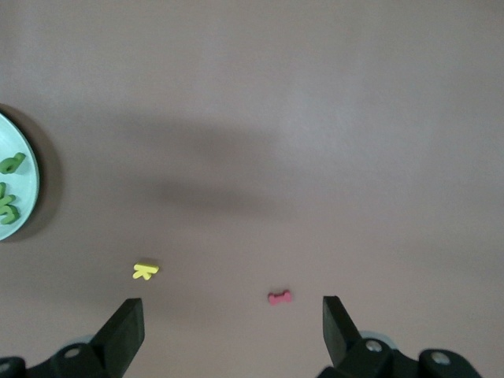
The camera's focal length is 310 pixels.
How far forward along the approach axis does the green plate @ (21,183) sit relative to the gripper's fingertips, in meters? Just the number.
0.262
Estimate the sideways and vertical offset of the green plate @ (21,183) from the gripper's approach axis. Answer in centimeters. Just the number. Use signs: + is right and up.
-30.7, 4.0
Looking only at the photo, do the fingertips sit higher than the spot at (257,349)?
yes
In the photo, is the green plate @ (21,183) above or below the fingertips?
above
